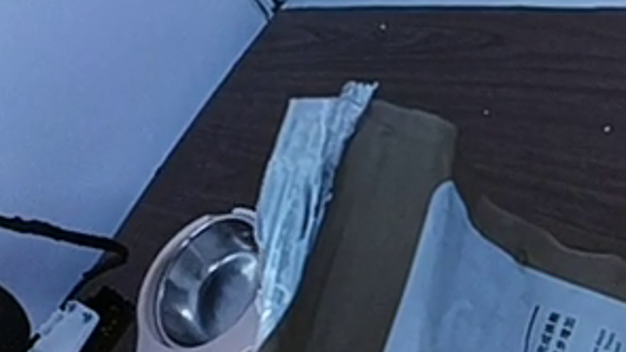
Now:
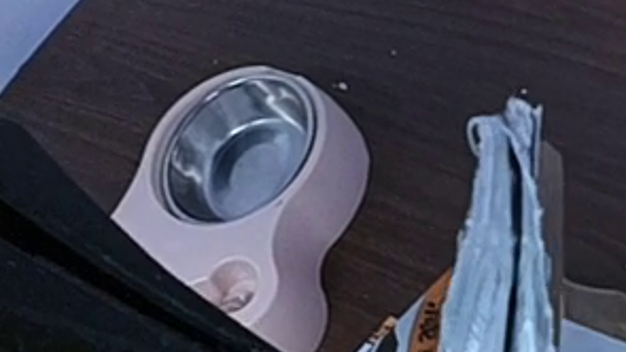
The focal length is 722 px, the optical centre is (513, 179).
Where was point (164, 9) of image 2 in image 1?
[279, 104]
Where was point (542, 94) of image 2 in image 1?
[619, 127]
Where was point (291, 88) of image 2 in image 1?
hidden
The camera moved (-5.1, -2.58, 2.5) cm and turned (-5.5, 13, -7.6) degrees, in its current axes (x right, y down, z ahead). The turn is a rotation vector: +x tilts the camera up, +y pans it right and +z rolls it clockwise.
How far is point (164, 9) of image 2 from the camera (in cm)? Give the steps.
Same point in image 1: (279, 104)
Lens distortion: too large to triangulate
Estimated depth ≈ 61.3 cm
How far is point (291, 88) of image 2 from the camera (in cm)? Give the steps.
Same point in image 1: hidden, so can't triangulate
Estimated depth ≈ 47.0 cm
